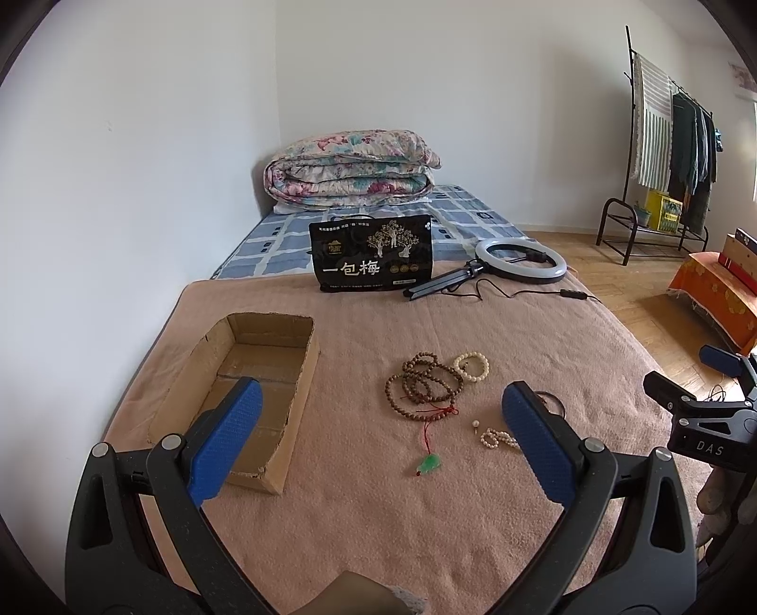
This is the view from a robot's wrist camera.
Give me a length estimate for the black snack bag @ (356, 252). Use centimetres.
About 23.6 centimetres
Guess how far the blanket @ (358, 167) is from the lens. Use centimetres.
About 112.3 centimetres
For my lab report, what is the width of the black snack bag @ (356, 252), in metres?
About 0.145 metres
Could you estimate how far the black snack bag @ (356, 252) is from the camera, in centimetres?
About 56.6 centimetres
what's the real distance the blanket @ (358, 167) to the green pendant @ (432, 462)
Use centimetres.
About 111.4 centimetres
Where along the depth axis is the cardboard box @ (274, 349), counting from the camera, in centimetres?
About 45.1 centimetres
